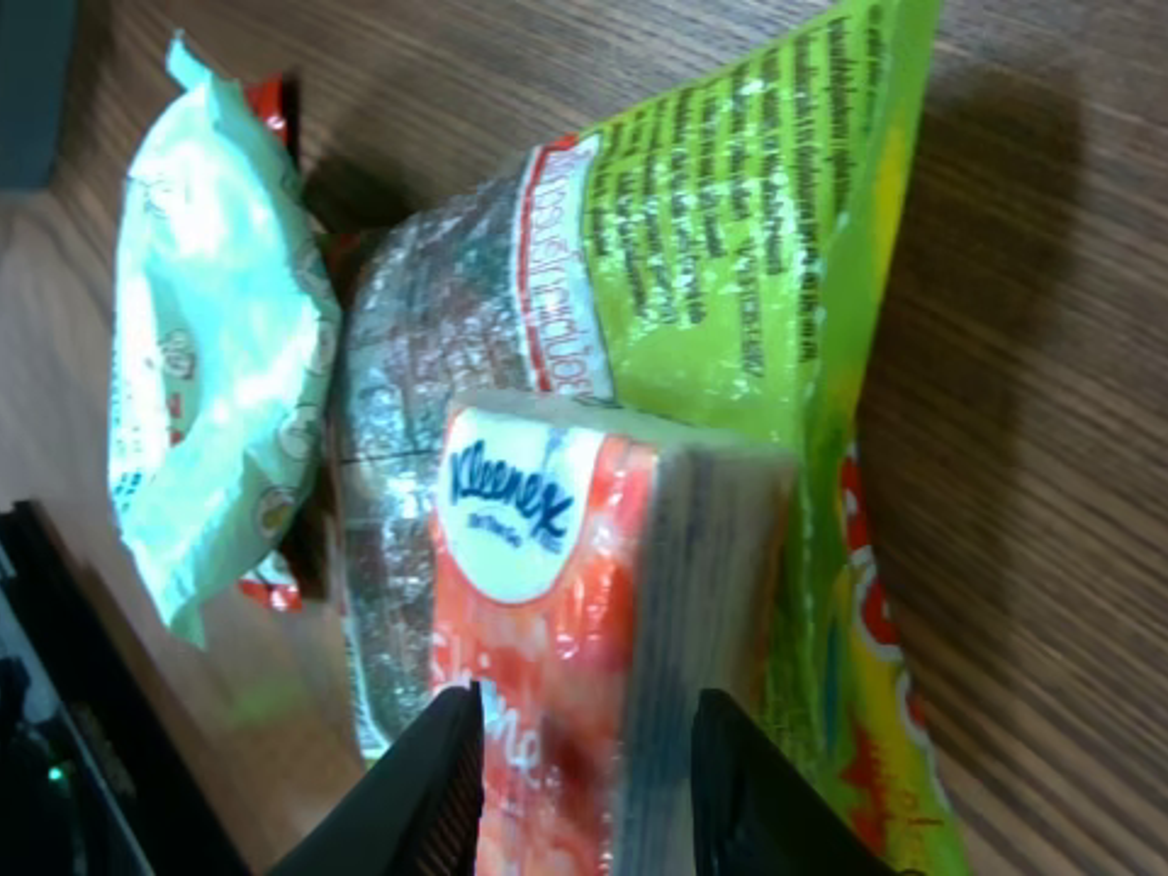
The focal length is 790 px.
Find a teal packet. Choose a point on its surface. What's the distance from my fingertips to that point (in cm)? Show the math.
Where the fingertips would meet: at (584, 725), depth ≈ 9.5 cm
Teal packet: at (229, 312), depth ≈ 17.1 cm
Forward = object depth − fingertip depth = 17.1 − 9.5 = 7.6 cm
Right of the fingertips ≈ -7.7 cm
Down from the fingertips ≈ -6.2 cm
Total distance = √(forward² + right² + down²) = √(7.6² + (-7.7)² + (-6.2)²) = 12.5 cm
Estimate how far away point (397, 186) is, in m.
0.200
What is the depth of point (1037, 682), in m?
0.122
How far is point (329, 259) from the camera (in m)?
0.187
